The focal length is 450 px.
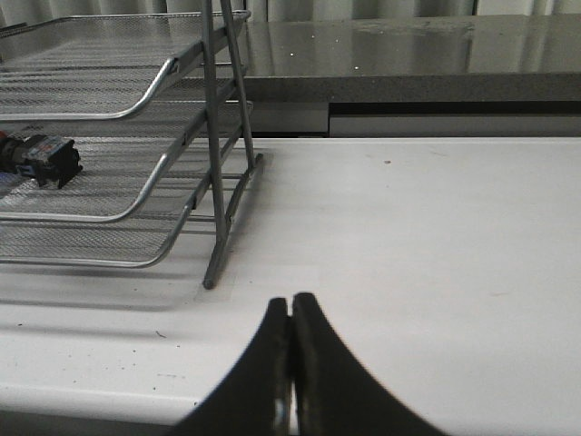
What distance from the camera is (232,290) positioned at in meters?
0.389

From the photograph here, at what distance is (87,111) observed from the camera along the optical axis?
13.19 inches

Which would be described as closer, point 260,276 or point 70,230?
point 260,276

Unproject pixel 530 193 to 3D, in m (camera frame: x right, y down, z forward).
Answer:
(0.275, -0.015, 0.511)

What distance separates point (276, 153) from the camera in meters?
0.636

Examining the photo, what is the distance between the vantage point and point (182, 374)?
12.41 inches

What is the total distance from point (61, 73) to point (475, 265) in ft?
1.454

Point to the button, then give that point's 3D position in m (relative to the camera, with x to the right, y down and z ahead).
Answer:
(41, 159), at (-0.187, -0.037, 0.343)

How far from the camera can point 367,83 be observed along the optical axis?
2.064ft

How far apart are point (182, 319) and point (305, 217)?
0.182m

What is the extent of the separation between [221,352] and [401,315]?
0.143 metres

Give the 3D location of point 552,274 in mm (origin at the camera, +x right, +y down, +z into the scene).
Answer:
(227, 58, 388)

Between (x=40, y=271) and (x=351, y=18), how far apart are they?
98.2 centimetres

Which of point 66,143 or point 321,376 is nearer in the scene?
point 321,376

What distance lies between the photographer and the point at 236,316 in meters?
0.362

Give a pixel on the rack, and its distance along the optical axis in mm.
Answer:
(213, 154), 411 mm

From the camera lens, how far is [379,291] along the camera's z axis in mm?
379

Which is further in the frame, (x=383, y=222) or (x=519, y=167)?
(x=519, y=167)

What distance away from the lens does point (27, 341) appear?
347mm
